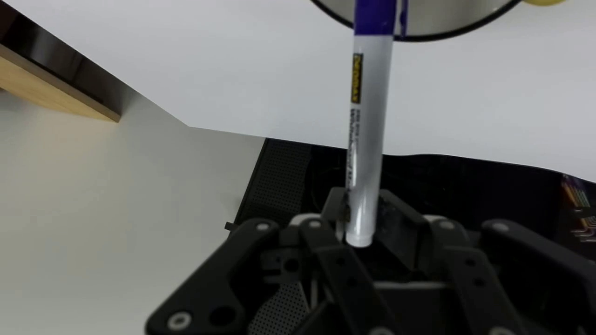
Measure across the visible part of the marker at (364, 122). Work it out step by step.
True size: about 1.5 cm
Edge pixels: (349, 122), (384, 124)
Size in pixels = sqrt((384 - 349)^2 + (124 - 122)^2) = 35 px
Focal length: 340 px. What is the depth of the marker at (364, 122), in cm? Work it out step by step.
Distance from the camera = focal length * true size / size in pixels = 340 * 1.5 / 35 = 14.6 cm
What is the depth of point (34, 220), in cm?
124.5
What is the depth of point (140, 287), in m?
1.108
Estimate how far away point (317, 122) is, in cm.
50.9
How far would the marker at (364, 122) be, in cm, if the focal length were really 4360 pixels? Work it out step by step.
Distance from the camera = focal length * true size / size in pixels = 4360 * 1.5 / 35 = 186.9 cm
